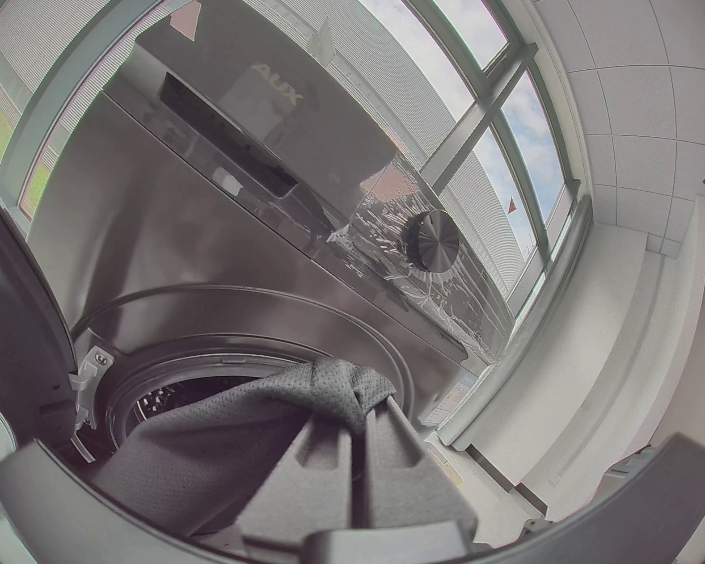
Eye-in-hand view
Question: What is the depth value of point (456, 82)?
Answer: Its depth is about 92.7 cm.

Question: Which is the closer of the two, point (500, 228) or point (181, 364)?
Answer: Point (181, 364) sits closer.

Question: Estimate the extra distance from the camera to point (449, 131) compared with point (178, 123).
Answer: Looks like 94.5 cm.

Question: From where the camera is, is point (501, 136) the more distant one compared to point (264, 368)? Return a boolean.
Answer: True

